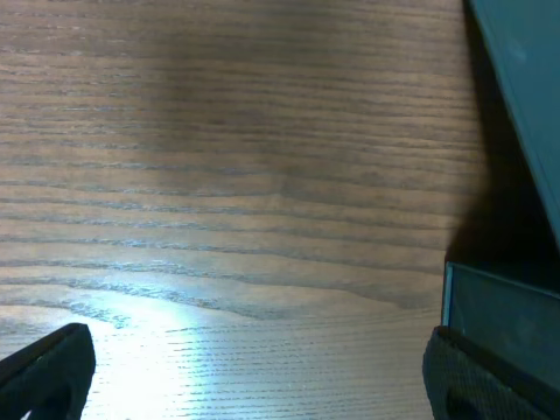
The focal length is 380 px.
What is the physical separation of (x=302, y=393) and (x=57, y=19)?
0.239 meters

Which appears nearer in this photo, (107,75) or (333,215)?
(107,75)

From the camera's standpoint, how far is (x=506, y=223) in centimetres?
23.8

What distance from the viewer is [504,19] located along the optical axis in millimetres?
210

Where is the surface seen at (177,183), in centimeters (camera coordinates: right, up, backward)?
(-5.4, 1.4, -19.7)

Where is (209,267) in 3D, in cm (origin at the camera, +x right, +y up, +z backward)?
(-3.9, -3.1, -20.3)

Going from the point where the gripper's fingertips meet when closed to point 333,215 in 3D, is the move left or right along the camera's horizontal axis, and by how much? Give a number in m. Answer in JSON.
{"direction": "right", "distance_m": 0.036}

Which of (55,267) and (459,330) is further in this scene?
(459,330)

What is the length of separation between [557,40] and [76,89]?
0.253 meters

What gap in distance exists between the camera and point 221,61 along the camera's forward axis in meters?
0.196

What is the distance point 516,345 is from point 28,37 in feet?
0.916

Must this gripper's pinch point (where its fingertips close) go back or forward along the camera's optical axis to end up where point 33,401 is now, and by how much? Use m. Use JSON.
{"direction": "back", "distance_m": 0.025}

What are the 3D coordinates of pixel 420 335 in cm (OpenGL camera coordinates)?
(8.4, -7.5, -23.2)

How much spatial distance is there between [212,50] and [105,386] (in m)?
0.188

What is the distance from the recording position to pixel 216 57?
0.642 ft

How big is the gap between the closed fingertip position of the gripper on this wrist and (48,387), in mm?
46

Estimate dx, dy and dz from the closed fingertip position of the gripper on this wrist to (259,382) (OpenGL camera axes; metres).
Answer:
(-0.005, -0.064, -0.119)

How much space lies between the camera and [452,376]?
8.4 centimetres

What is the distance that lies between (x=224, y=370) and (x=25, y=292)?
0.113m

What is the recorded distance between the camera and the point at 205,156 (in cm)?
19.9

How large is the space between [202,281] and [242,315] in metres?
0.029

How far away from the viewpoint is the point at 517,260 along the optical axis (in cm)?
23.2

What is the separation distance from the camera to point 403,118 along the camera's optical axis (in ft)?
0.719

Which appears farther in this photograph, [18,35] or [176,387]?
[176,387]

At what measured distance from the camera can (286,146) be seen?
0.207 metres
